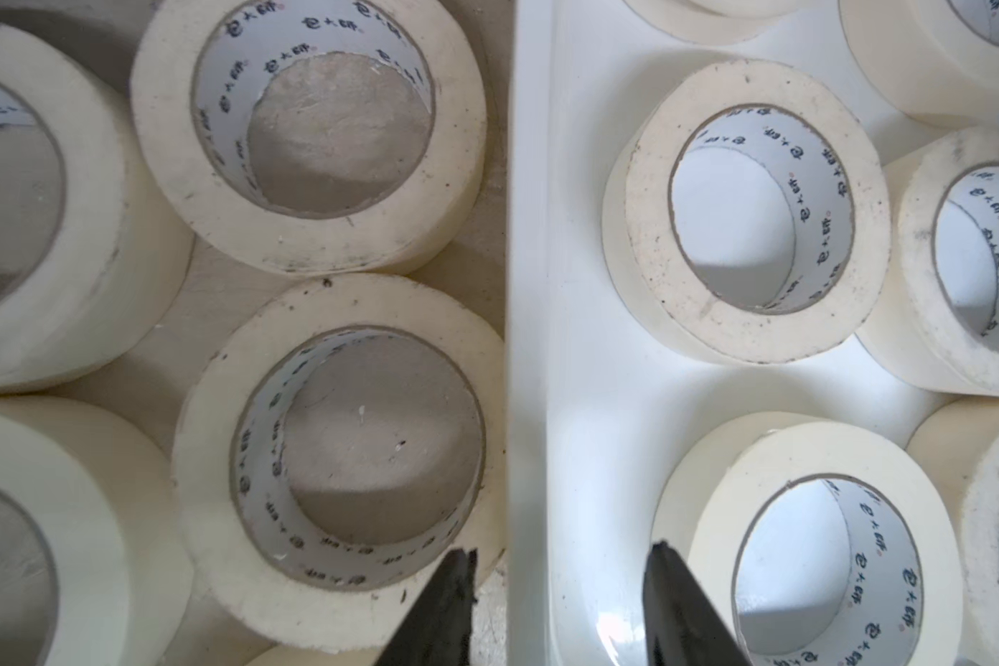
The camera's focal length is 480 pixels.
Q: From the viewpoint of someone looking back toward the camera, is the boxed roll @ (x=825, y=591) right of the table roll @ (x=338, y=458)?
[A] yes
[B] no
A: B
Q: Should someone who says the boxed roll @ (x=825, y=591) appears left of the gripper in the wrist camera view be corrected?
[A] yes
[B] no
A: A
